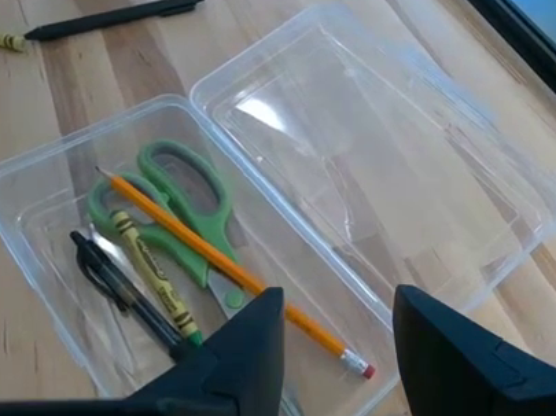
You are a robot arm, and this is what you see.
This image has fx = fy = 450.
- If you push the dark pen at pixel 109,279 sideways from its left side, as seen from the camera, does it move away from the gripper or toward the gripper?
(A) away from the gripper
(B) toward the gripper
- B
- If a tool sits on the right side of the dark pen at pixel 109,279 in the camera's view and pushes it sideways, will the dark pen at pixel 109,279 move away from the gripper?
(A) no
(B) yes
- B
